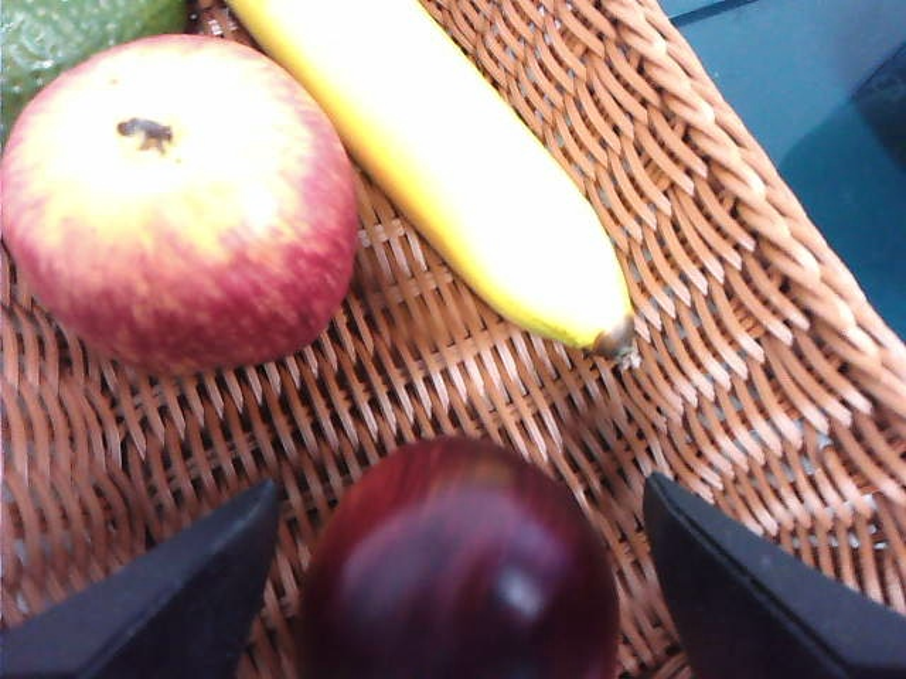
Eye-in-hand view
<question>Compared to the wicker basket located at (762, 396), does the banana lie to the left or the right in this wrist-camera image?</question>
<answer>Left.</answer>
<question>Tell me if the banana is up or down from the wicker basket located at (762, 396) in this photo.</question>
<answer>Up.</answer>
